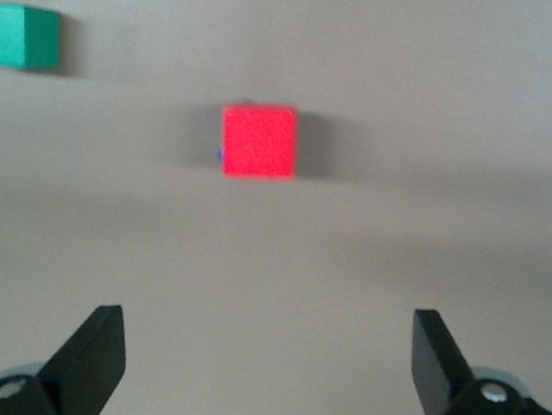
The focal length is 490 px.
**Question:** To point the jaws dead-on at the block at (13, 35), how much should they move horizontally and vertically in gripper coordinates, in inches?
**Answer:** 8.7 in to the left, 4.6 in up

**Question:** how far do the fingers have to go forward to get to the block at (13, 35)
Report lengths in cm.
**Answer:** 24.2 cm

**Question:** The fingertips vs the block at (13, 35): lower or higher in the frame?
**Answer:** lower

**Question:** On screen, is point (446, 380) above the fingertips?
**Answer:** no

